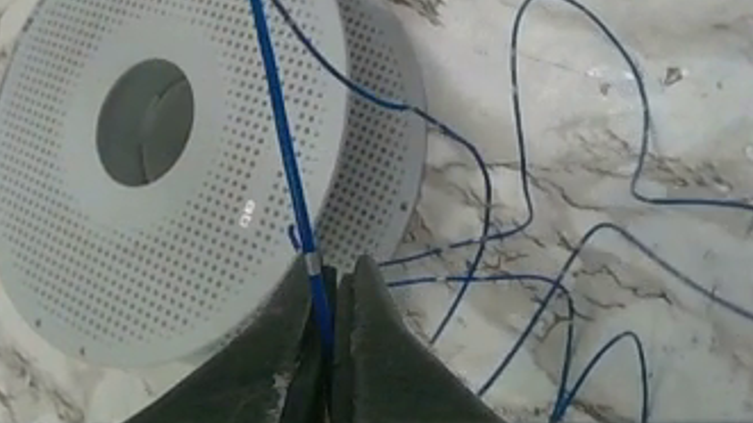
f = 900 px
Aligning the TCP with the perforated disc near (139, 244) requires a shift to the left.
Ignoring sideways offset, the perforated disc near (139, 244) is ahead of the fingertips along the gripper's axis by 0.123 meters.
